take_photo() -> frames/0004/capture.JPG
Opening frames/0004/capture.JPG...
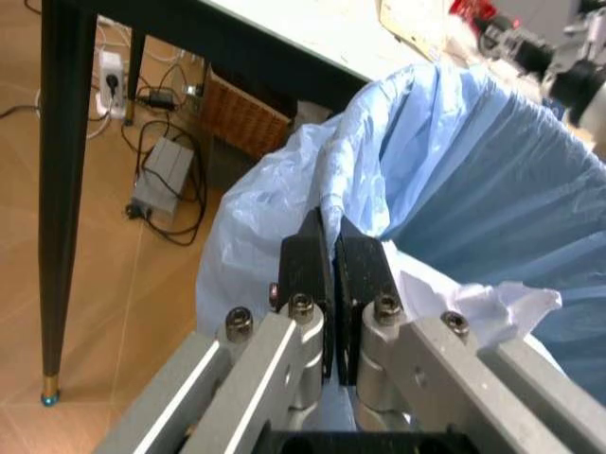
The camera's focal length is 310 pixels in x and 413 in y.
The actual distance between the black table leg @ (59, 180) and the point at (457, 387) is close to 49.0 centimeters.
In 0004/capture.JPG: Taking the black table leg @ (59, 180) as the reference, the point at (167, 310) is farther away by 49.2 centimeters.
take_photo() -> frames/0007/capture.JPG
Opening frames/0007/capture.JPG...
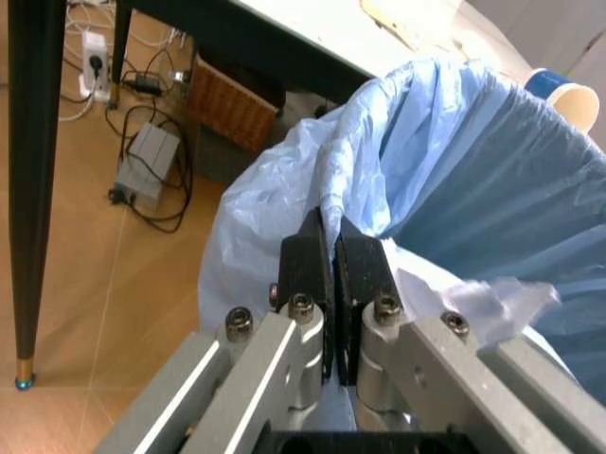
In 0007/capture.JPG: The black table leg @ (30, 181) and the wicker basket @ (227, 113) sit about 73.8 centimeters from each other.
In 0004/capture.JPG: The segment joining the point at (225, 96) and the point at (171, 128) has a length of 34.7 centimeters.
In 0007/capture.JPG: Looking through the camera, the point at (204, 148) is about 112.4 centimeters away.
